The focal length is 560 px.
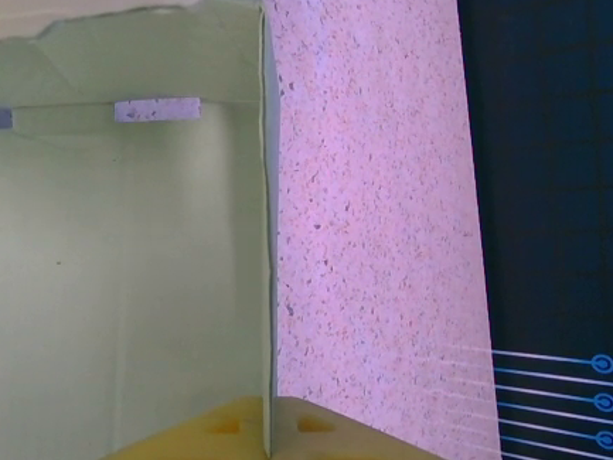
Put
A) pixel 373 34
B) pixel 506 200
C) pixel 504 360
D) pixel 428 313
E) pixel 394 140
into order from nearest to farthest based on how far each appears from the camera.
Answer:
1. pixel 373 34
2. pixel 394 140
3. pixel 428 313
4. pixel 506 200
5. pixel 504 360

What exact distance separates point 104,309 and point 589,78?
43.0cm

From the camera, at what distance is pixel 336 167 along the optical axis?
0.304 meters

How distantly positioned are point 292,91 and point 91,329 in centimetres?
16.1

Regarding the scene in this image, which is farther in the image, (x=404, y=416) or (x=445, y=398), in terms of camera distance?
(x=445, y=398)

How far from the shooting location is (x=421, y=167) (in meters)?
0.398

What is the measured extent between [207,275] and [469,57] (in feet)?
1.340

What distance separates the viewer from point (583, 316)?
498 mm

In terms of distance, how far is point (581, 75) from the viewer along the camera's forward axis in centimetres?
45.1

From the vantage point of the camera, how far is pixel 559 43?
1.486 feet

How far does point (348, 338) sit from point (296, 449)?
24.6 cm

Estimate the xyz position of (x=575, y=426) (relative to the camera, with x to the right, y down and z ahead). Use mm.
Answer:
(244, 179, 527)

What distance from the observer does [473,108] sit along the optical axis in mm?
501

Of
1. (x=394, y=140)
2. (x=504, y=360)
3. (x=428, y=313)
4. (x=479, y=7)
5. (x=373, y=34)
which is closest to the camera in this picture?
(x=373, y=34)

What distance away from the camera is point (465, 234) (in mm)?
471

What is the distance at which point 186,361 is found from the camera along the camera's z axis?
153 millimetres

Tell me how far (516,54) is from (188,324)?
41.8cm

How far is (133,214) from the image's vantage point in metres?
0.157

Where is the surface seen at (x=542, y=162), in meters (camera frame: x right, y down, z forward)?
(0.199, -0.058, 0.483)

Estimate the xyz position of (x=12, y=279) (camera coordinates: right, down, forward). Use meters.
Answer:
(-0.084, 0.014, 0.152)

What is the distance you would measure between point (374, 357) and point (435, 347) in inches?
3.71

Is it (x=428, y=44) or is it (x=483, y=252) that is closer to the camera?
(x=428, y=44)

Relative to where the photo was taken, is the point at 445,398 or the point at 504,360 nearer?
the point at 445,398
